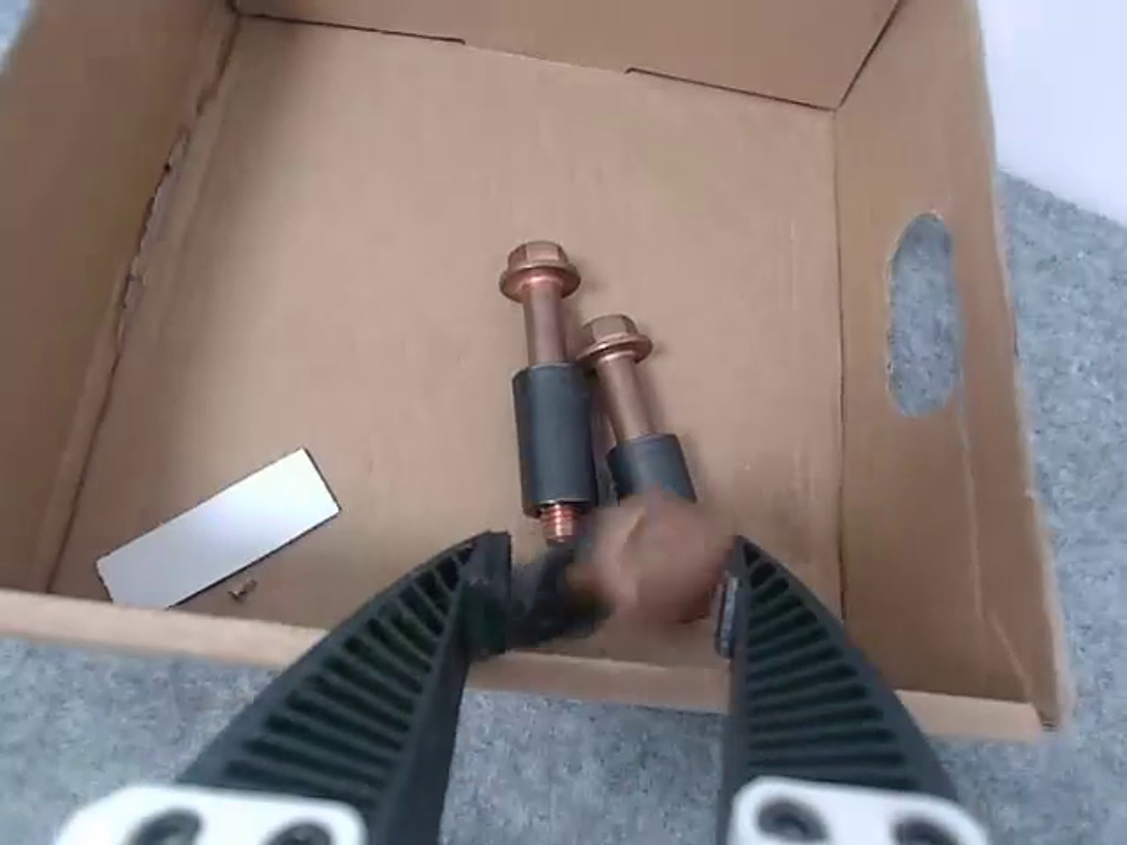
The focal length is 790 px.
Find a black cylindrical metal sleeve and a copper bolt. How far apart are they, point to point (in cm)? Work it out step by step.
Black cylindrical metal sleeve: pixel (550, 391), depth ~ 18.8 cm
Copper bolt: pixel (617, 344), depth ~ 19.4 cm
Difference in the image plane ~ 2.0 cm
Depth difference = 19.4 - 18.8 = 0.6 cm
Distance = sqrt(difference in the image plane**2 + depth difference**2) = sqrt(2.0**2 + 0.6**2) = 2.1 cm
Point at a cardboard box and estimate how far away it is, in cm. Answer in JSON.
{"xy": [268, 201], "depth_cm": 21.2}
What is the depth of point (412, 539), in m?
0.187
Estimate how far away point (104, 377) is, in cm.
18.8
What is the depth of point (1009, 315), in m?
0.157
